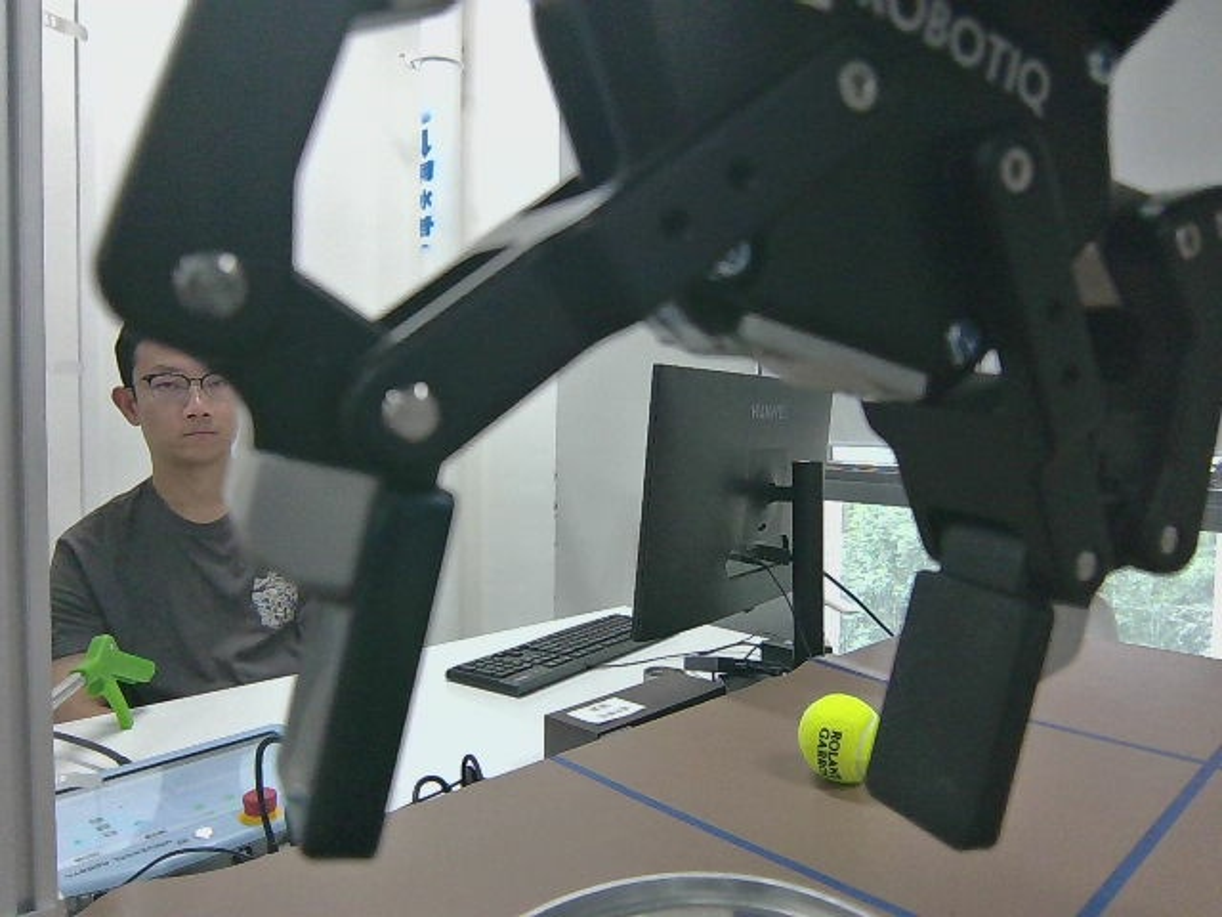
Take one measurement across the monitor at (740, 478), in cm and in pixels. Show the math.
True span ~ 32.0 cm
Edge pixels: (729, 618), (749, 374)
Span in pixels = sqrt((749 - 729)**2 + (618 - 374)**2) = 245 px
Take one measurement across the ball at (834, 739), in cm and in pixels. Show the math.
True span ~ 6.5 cm
Edge pixels: (825, 777), (845, 696)
Span in pixels = sqrt((845 - 825)**2 + (777 - 696)**2) = 83 px
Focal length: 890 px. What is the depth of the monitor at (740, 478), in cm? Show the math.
Distance from the camera = focal length * true span / span in pixels = 890 * 32.0 / 245 = 116.2 cm
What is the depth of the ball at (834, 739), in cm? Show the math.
Distance from the camera = focal length * true span / span in pixels = 890 * 6.5 / 83 = 69.7 cm
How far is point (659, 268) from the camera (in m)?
0.09
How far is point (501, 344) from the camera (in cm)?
8.5
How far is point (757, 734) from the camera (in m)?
0.81
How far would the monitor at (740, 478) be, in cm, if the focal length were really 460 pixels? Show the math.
Distance from the camera = focal length * true span / span in pixels = 460 * 32.0 / 245 = 60.1 cm
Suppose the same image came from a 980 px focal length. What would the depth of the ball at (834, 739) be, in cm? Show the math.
Distance from the camera = focal length * true span / span in pixels = 980 * 6.5 / 83 = 76.7 cm
